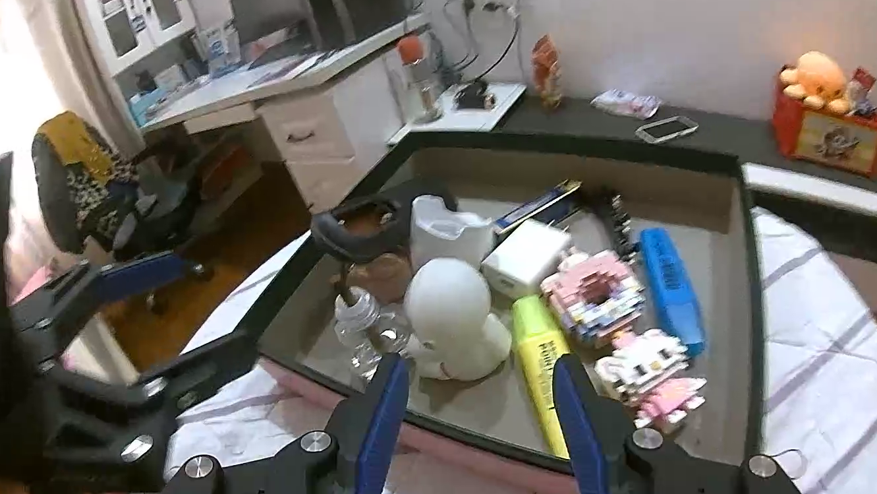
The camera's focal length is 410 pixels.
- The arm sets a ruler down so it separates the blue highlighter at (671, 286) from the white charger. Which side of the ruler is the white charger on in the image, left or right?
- Left.
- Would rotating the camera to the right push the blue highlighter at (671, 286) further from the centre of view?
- No.
